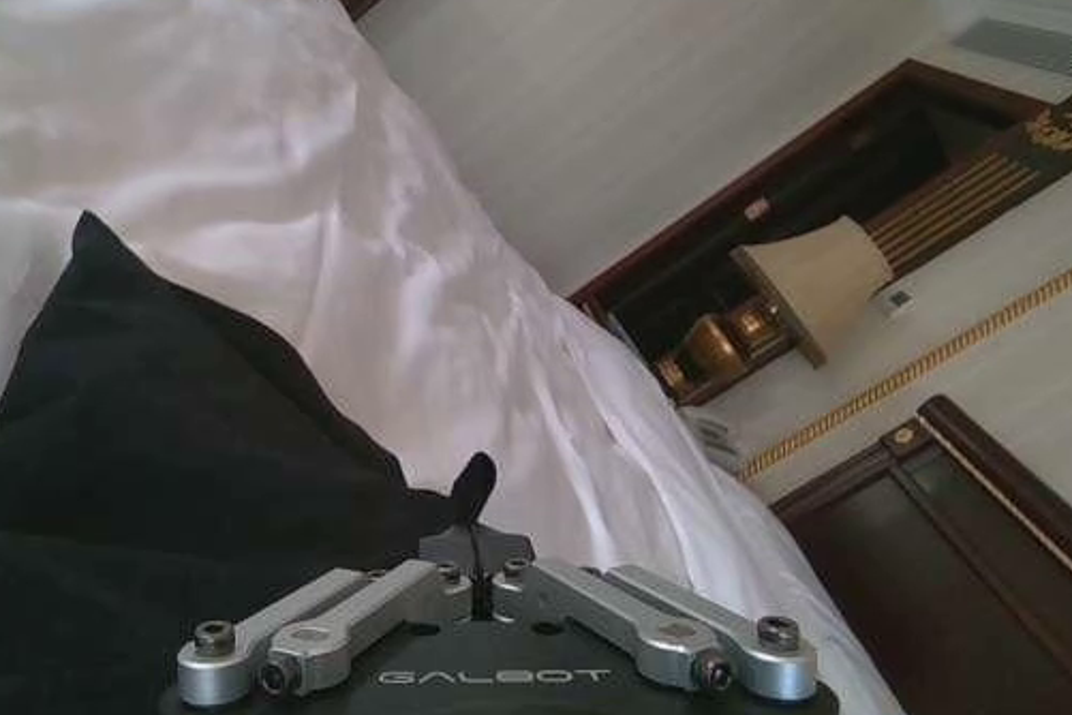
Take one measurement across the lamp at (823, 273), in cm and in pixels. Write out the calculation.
Actual size ≈ 32.2 cm
Opposite edges: (777, 307), (871, 239)
Size in the image = √((871 - 777)² + (307 - 239)²) = 116 px
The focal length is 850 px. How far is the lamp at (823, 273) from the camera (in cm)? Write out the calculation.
Distance = focal length × actual size / size in the image = 850 × 32.2 / 116 = 235.9 cm
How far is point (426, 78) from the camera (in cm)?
333.5
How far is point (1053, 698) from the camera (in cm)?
154.0
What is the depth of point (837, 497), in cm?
211.6
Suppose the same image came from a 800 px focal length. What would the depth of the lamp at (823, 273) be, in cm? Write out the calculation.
Distance = focal length × actual size / size in the image = 800 × 32.2 / 116 = 222.1 cm
